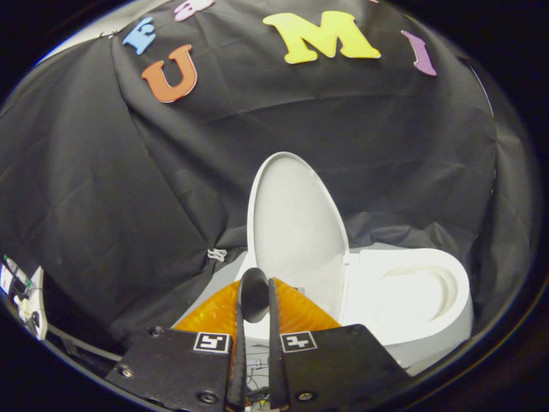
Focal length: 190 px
Which is the closer of the two, pixel (x=129, y=124) or pixel (x=103, y=151)?
=> Pixel (x=103, y=151)
Where along the depth axis is pixel (x=99, y=195), counting from the camera (cm)?
=> 55.8 cm
Any idea how far pixel (x=422, y=192) is from pixel (x=99, y=195) (cm)?
=> 149.0 cm
pixel (x=219, y=267) vs pixel (x=257, y=102), which is further away
=> Pixel (x=219, y=267)
In this photo, does pixel (x=422, y=192) lie less than 43 cm from the point the shot was taken from? (yes/no)
=> No
Pixel (x=127, y=252) is how far from the camera (cm)?
=> 67.7 cm
